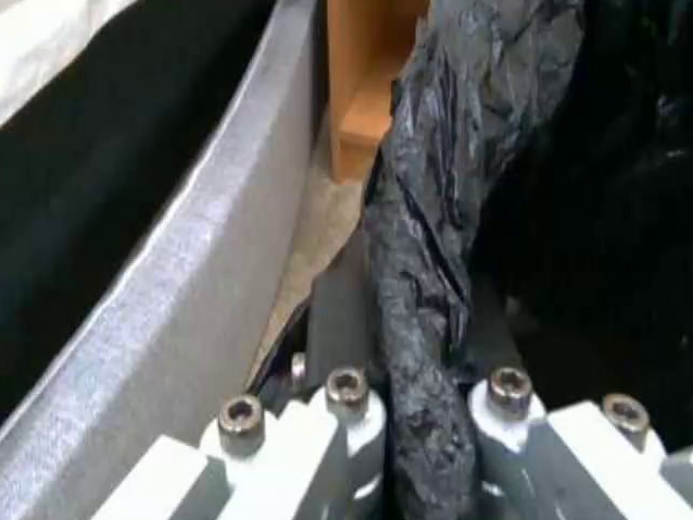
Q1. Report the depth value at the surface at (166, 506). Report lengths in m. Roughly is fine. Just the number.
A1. 0.08

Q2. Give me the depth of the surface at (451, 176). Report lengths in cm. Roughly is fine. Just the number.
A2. 12

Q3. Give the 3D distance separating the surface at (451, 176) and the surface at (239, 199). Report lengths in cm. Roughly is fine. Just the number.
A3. 39

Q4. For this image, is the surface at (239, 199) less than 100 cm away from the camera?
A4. yes

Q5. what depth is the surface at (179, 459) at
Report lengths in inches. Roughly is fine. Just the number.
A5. 3

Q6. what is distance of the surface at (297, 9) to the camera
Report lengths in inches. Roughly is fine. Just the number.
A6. 26

